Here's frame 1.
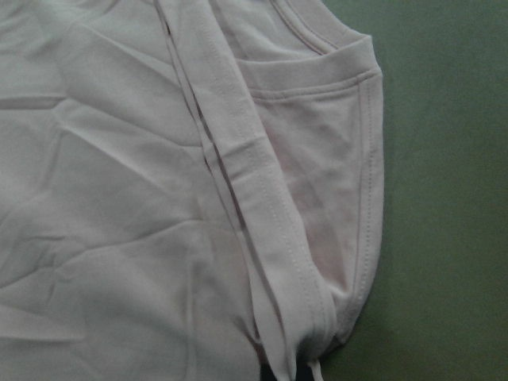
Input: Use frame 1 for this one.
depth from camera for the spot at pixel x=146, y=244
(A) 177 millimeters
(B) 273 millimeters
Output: A
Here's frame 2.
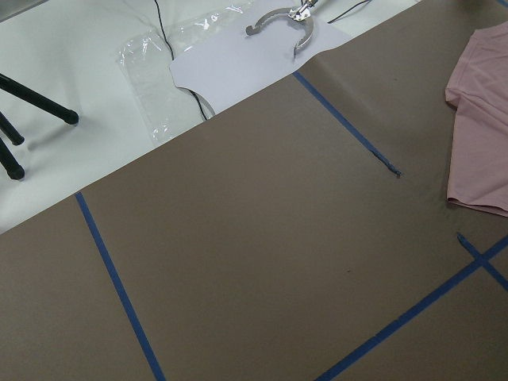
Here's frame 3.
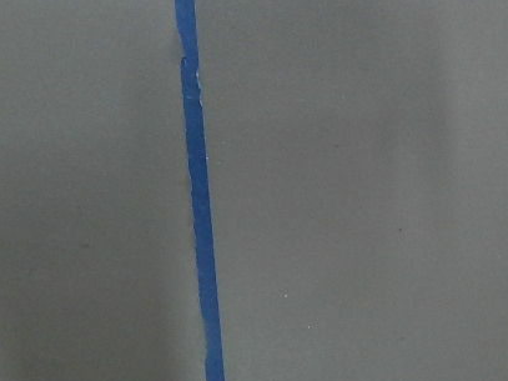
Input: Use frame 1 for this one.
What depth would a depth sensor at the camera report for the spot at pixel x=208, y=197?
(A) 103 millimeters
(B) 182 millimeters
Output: B
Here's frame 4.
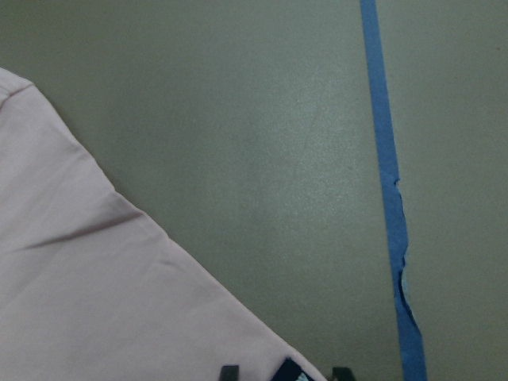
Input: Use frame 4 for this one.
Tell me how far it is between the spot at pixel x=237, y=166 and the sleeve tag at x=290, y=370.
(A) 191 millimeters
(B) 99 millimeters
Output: B
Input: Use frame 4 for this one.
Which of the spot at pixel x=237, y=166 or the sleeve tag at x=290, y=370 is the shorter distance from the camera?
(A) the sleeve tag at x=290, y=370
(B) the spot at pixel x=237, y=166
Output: A
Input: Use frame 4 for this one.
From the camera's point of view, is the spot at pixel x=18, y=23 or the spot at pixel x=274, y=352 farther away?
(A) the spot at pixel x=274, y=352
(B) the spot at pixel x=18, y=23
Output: B
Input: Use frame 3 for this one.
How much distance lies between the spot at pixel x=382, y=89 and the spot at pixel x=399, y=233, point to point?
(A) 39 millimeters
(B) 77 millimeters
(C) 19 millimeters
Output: B
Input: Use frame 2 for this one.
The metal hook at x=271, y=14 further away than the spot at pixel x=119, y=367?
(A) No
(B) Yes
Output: B
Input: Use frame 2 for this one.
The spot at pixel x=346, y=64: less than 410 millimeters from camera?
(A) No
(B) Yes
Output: A
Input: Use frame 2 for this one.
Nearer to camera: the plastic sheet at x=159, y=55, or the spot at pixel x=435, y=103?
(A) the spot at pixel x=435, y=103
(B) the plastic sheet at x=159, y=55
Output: A
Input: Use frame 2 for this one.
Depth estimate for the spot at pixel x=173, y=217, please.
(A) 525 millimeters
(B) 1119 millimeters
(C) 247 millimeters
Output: A
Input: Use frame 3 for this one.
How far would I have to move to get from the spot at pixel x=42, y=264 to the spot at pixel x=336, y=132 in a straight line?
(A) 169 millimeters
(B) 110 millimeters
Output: A
